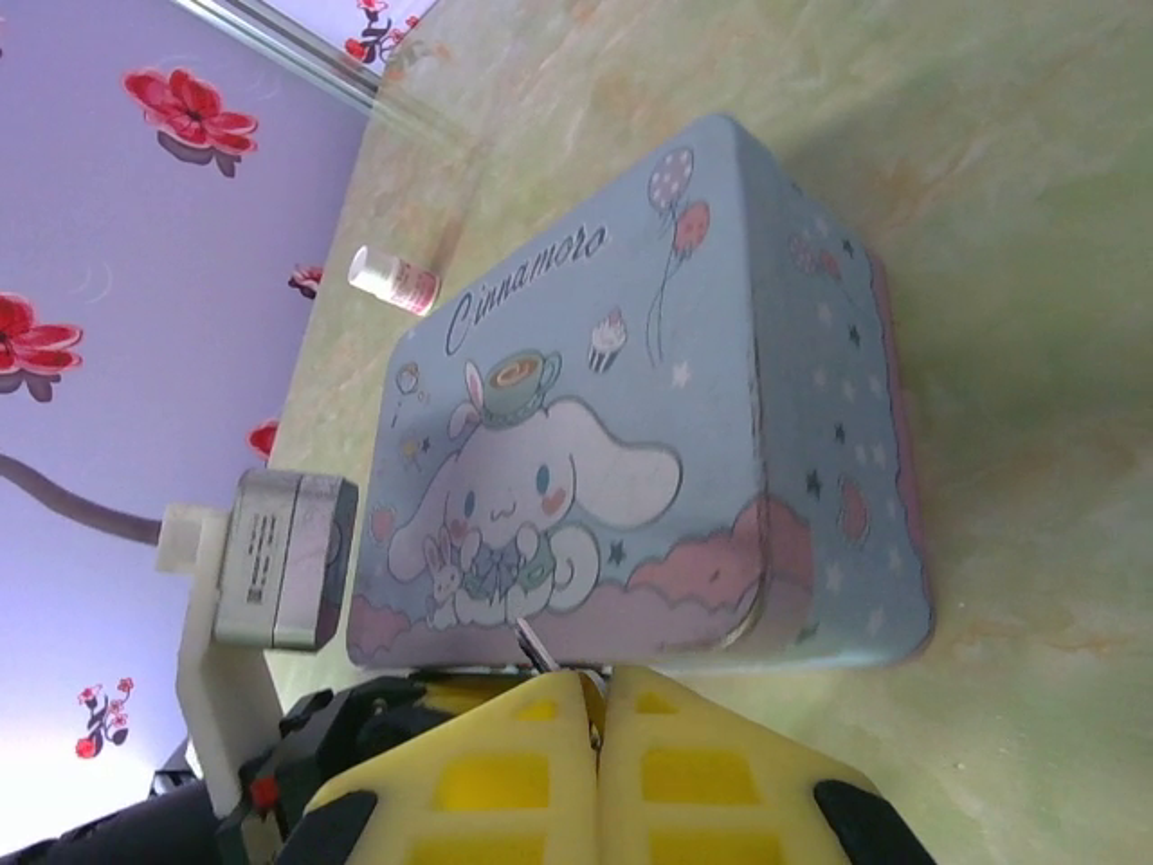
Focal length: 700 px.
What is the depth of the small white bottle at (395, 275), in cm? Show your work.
Actual span ≈ 2.8 cm
Edge pixels: (384, 300), (403, 260)
Apparent span = √((403 − 384)² + (300 − 260)²) = 44 px
Distance = focal length × actual span / apparent span = 700 × 2.8 / 44 = 44.5 cm
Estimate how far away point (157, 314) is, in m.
0.660
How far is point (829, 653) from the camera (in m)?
0.150
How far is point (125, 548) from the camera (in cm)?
63.1
